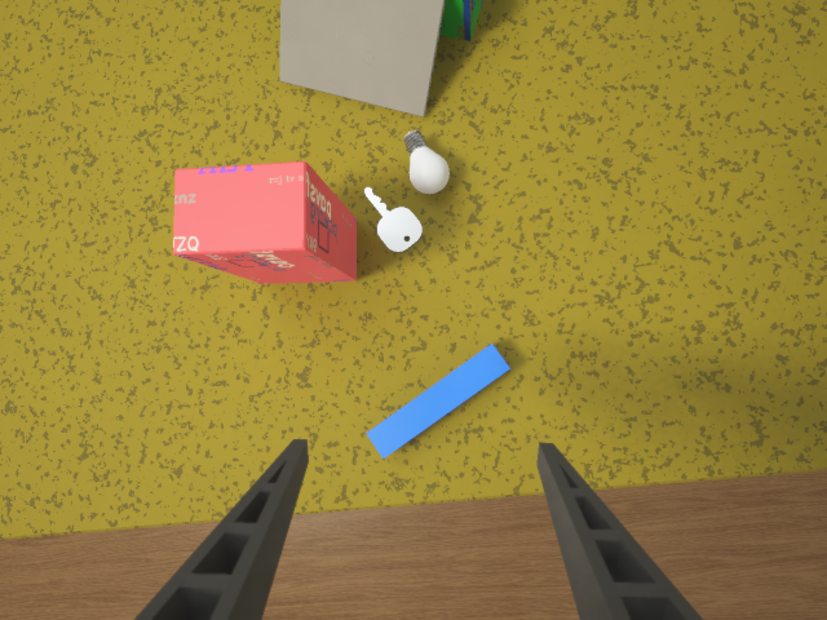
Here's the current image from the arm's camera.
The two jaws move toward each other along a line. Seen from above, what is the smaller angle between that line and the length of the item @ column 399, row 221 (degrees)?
52
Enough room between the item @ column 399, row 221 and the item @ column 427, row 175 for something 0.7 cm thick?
Yes.
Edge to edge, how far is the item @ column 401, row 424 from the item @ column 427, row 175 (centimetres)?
9.6
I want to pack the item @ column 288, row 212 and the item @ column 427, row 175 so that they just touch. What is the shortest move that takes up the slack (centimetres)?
4.0
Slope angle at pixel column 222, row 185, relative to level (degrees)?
0
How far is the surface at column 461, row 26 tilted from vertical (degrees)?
0
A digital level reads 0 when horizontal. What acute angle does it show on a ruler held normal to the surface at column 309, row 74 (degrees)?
53
